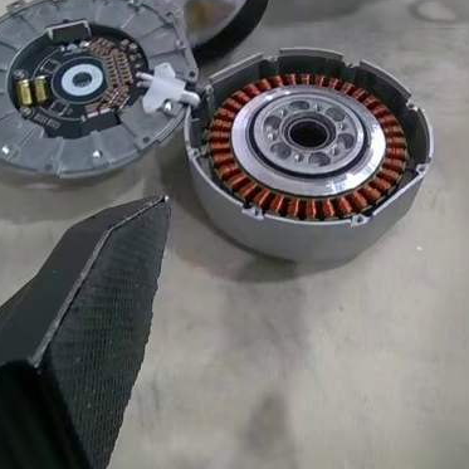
If the squat round motor housing and the round grey metal lid swapped places, which one would move rightward in the picture, the round grey metal lid or the squat round motor housing?
Answer:
the round grey metal lid
Which way in the image would the round grey metal lid need to slide to cover the squat round motor housing, right or left?
Answer:
right
